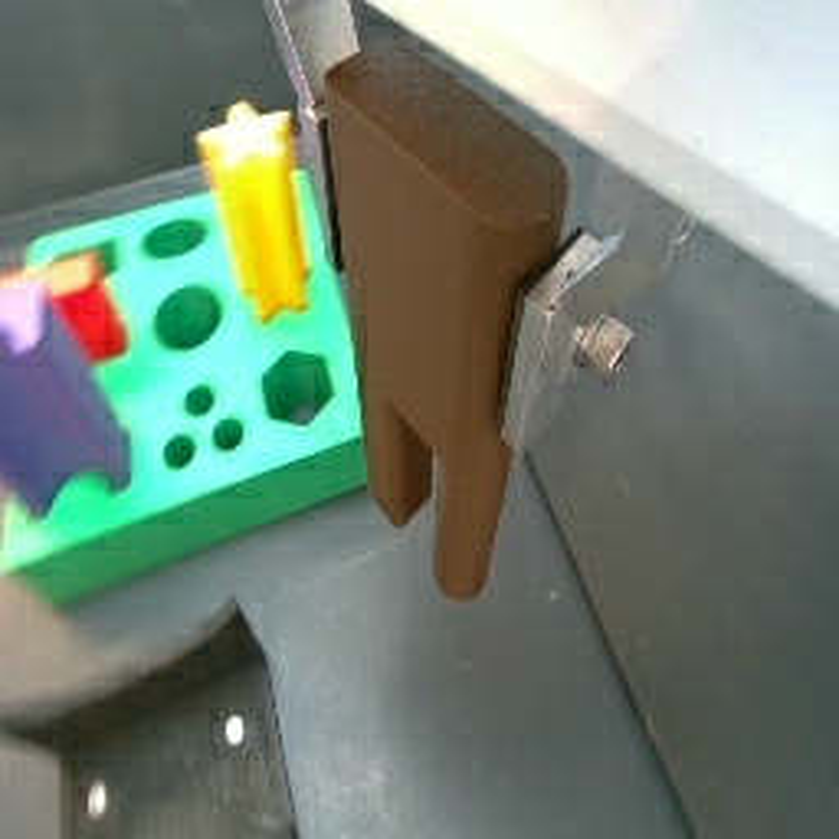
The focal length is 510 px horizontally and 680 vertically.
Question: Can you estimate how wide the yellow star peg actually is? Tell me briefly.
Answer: I'd put it at 1.9 inches.

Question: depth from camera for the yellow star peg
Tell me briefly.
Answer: It's 12.2 inches away.

